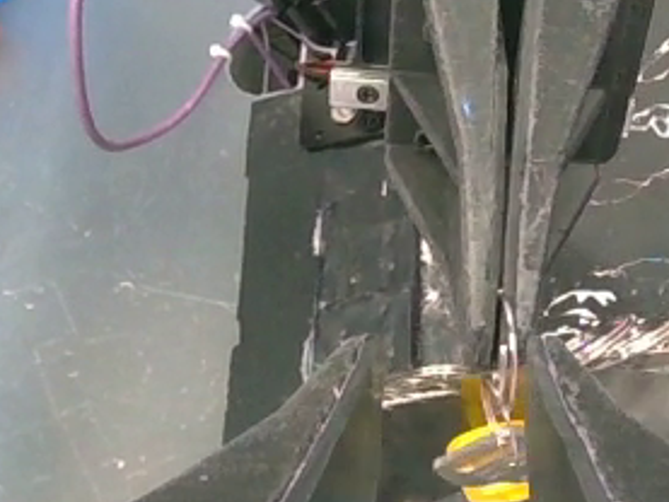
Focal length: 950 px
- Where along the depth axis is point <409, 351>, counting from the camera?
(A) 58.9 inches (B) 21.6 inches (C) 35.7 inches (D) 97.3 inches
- (B)
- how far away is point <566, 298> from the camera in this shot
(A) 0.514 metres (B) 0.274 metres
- (A)
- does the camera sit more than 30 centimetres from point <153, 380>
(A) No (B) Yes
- (B)
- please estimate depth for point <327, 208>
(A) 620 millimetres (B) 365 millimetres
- (A)
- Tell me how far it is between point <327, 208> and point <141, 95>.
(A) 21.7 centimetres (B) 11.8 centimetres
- (A)
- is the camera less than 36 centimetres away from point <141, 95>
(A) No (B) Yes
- (A)
